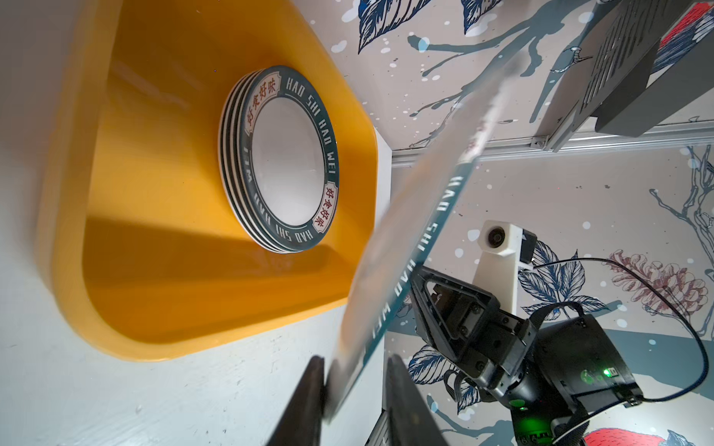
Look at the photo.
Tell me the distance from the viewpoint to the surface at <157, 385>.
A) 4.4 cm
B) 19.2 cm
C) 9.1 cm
B
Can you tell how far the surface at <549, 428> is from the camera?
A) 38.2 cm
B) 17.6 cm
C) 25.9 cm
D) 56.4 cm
C
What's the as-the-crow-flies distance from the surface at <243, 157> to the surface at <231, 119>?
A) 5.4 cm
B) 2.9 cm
B
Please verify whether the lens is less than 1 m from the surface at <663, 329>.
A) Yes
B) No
A
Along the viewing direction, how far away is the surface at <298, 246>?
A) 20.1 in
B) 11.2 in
B
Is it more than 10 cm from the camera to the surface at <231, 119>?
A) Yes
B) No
A
